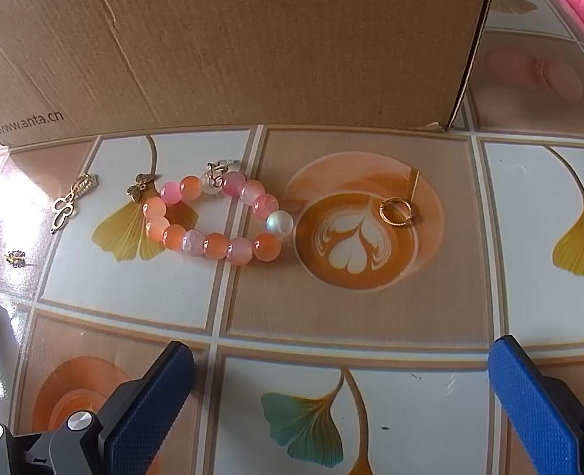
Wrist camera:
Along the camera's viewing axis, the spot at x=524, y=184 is 130 millimeters out.
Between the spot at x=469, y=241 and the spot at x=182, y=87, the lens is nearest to the spot at x=469, y=241.
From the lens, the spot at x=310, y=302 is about 124 millimeters away.
